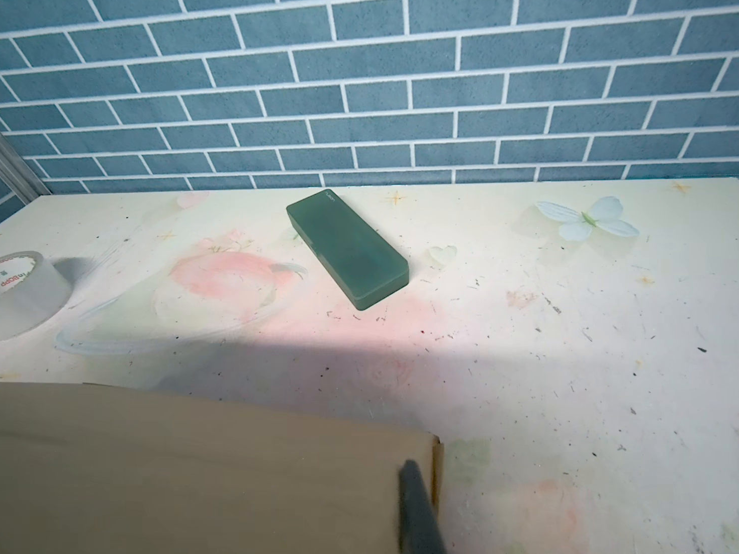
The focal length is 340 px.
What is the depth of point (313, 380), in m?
0.306
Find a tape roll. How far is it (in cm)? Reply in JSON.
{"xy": [13, 292], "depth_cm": 36.1}
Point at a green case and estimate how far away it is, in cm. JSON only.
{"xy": [361, 261], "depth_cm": 37.1}
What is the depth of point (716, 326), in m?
0.307
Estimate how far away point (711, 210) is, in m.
0.416
